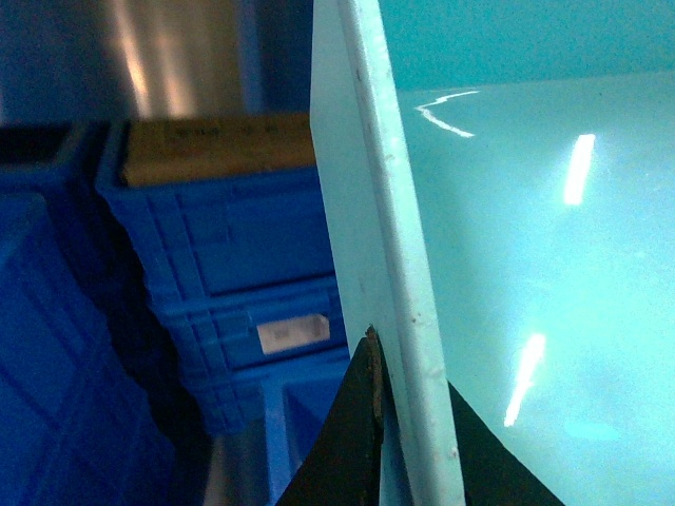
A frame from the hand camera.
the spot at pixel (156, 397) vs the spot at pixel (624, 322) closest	The spot at pixel (624, 322).
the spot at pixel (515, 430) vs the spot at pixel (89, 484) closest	The spot at pixel (515, 430).
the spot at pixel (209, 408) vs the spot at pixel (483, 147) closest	The spot at pixel (483, 147).
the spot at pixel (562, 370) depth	15.6cm.
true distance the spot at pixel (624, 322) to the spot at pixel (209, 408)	58.7cm.
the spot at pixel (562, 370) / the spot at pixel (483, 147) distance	9.1cm.
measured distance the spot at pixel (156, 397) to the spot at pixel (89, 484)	19.4cm.
